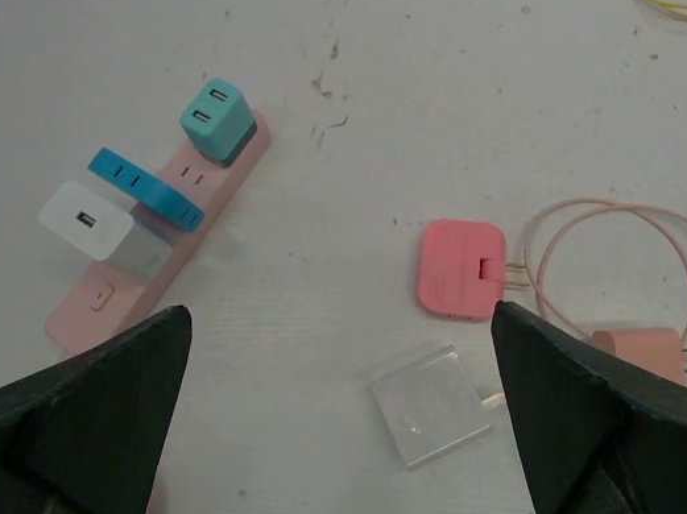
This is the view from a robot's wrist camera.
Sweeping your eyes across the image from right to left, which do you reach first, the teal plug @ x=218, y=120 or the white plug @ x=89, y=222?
the teal plug

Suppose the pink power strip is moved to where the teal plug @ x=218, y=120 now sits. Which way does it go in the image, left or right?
right

